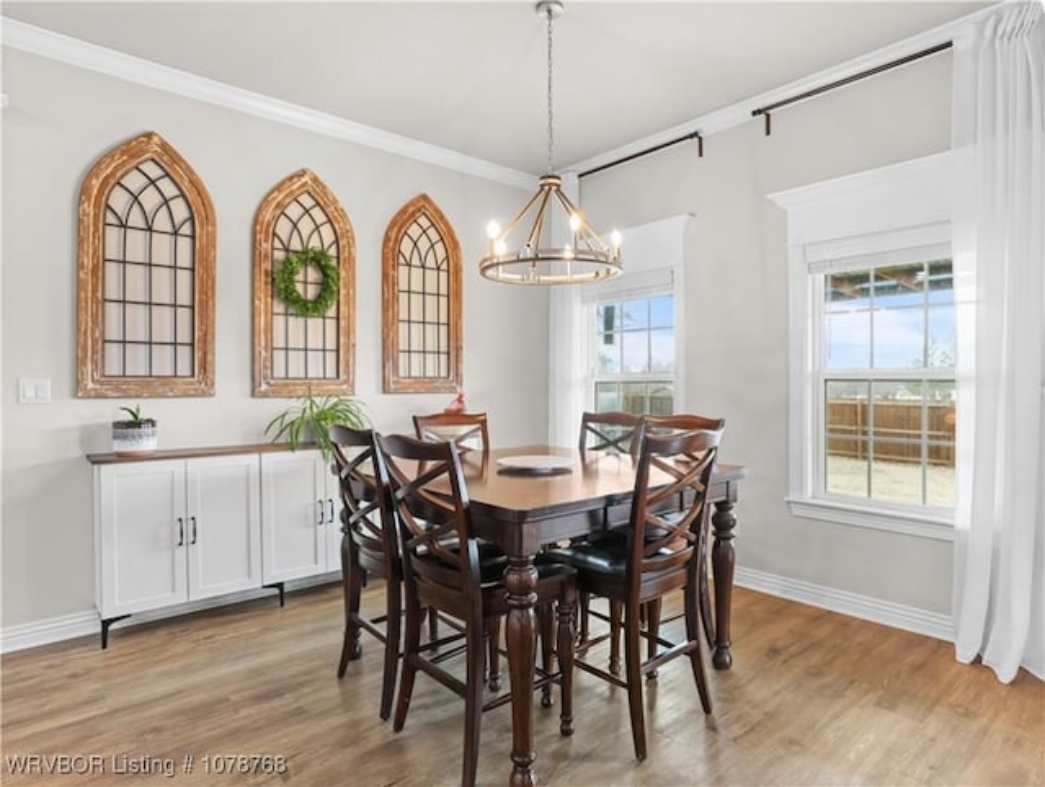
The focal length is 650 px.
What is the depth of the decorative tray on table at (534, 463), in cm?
276.8
